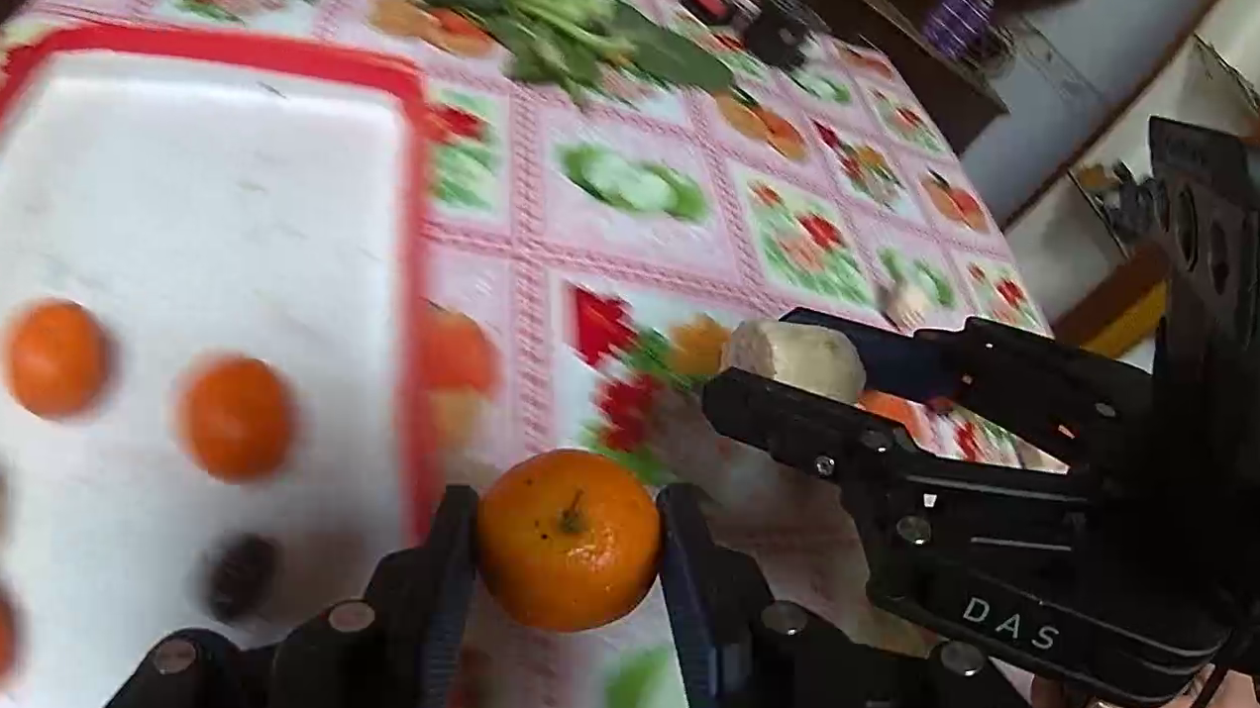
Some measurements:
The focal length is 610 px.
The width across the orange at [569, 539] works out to 3.2 cm.
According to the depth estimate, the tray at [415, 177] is 22.3 cm from the camera.
